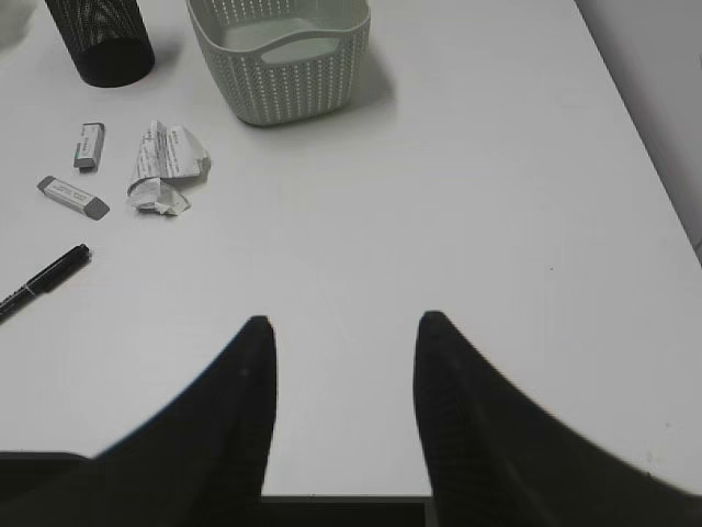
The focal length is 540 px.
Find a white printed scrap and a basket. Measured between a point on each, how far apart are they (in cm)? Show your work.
White printed scrap: at (171, 156), depth ≈ 44.8 cm
Basket: at (283, 57), depth ≈ 48.2 cm
Gap in the image plane ≈ 12.9 cm
Depth gap = 48.2 - 44.8 = 3.4 cm
Distance = √(gap in the image plane² + depth gap²) = √(12.9² + 3.4²) = 13.3 cm
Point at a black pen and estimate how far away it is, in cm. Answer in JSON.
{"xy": [45, 282], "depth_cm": 39.5}
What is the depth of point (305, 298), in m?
0.391
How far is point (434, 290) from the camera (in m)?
0.394
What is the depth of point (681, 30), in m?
0.452
